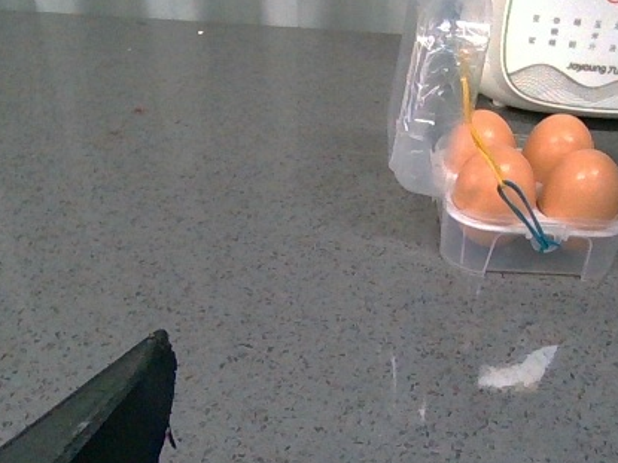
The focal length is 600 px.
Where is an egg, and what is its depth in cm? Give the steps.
Position in the image: (583, 191)
Edge pixels: (573, 224), (595, 150)
Apparent span = √((595 − 573)² + (224 − 150)²) = 77 px
True span ≈ 4.1 cm
Distance from the camera = focal length × true span / apparent span = 600 × 4.1 / 77 = 31.9 cm
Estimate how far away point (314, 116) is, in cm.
49.7
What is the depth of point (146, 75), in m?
0.568
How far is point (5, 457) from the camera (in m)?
0.069
